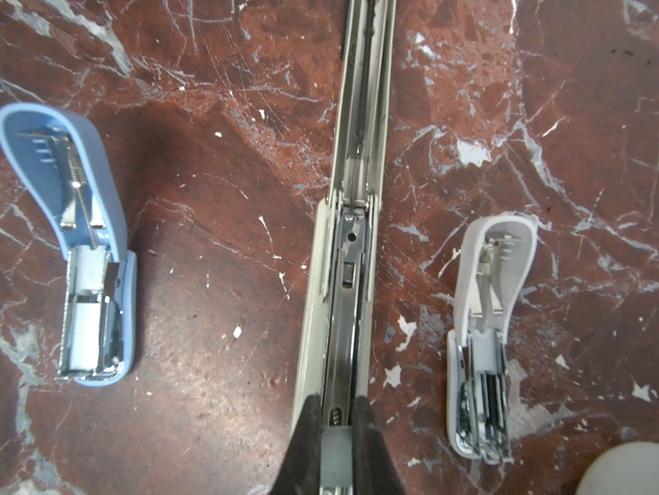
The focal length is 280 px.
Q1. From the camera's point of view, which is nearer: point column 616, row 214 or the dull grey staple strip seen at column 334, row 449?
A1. The dull grey staple strip seen at column 334, row 449 is in front.

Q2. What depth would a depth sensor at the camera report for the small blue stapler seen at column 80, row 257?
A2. It's about 0.125 m away.

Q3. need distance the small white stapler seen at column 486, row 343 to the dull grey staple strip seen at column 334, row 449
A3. roughly 0.092 m

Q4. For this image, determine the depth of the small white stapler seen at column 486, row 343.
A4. 0.134 m or so.

